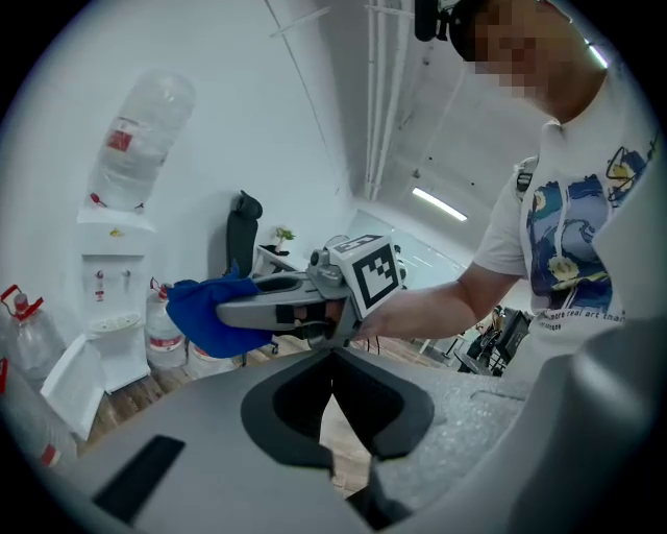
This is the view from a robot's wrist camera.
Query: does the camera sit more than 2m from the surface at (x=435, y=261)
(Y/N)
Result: Y
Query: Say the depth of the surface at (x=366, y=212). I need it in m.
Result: The depth is 3.980m.
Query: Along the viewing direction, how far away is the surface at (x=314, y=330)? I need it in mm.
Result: Estimated at 176mm.
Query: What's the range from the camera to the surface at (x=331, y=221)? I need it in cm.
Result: Estimated at 337.8cm.
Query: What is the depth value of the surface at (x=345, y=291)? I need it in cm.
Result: Maybe 15.6cm.
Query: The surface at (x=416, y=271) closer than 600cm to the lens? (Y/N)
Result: Y
